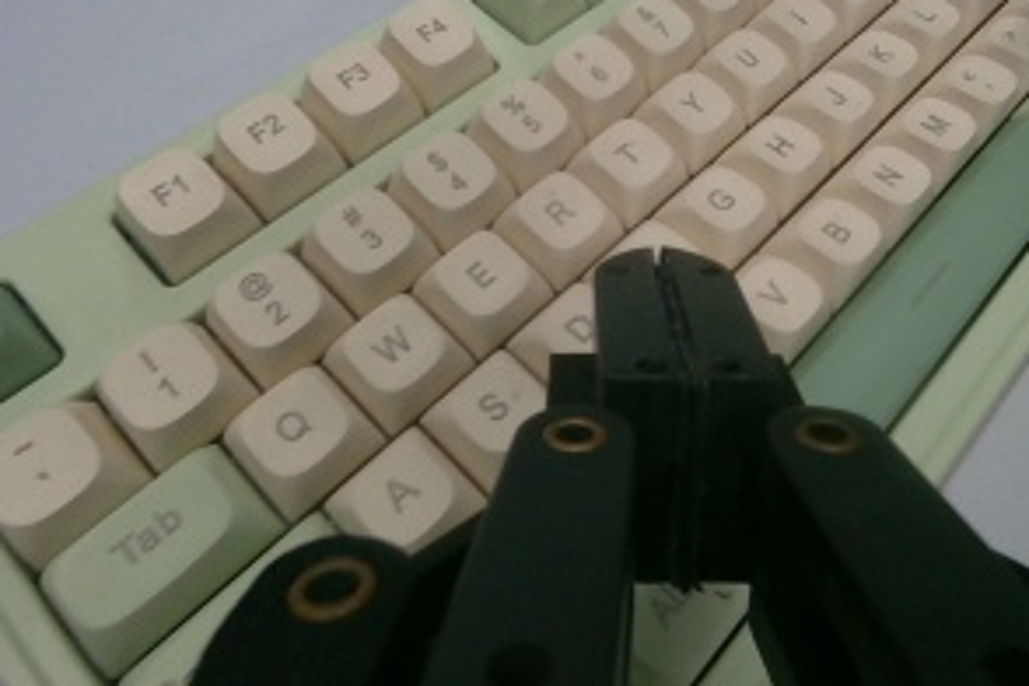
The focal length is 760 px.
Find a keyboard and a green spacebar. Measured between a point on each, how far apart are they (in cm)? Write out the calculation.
Keyboard: pixel (764, 68), depth ≈ 16.0 cm
Green spacebar: pixel (862, 369), depth ≈ 12.7 cm
Gap in the image plane ≈ 6.0 cm
Depth gap = 16.0 - 12.7 = 3.3 cm
Straight-line distance = sqrt(gap in the image plane^2 + depth gap^2) = sqrt(6.0^2 + 3.3^2) = 6.8 cm
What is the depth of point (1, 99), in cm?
18.7
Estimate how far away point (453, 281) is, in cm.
12.8
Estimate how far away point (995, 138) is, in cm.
16.1
